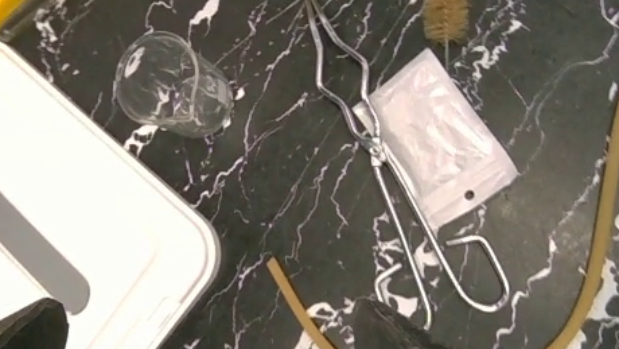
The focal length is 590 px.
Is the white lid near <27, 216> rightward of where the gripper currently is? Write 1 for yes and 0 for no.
0
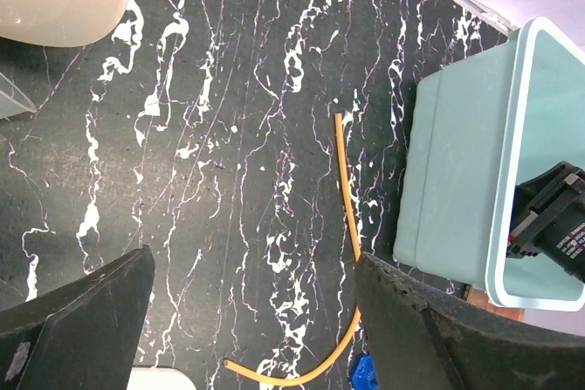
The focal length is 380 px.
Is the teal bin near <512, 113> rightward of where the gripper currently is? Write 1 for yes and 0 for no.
1
